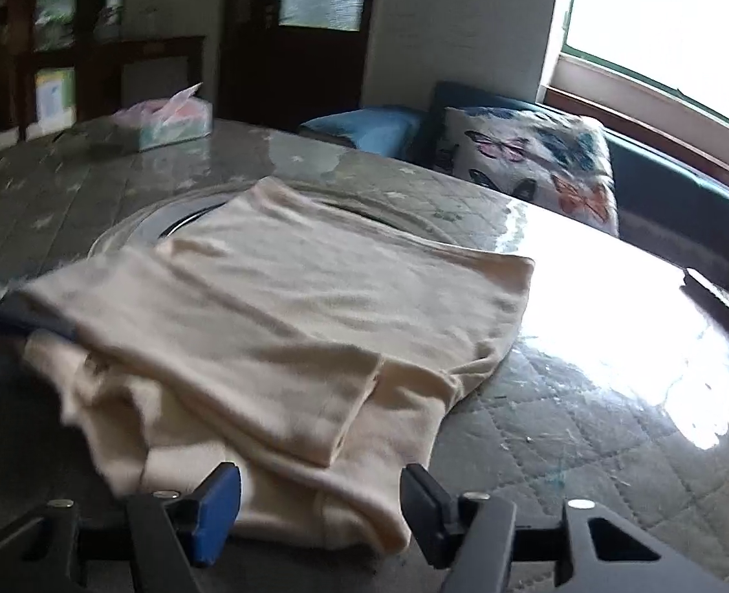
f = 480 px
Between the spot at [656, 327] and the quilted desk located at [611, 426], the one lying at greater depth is the spot at [656, 327].
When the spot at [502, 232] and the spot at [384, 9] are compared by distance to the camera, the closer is the spot at [502, 232].
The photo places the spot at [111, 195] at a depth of 44.7 centimetres.
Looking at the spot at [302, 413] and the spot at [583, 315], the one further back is the spot at [583, 315].
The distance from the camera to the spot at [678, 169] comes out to 152.5 centimetres.
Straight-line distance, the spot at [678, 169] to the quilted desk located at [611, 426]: 174.0 centimetres.
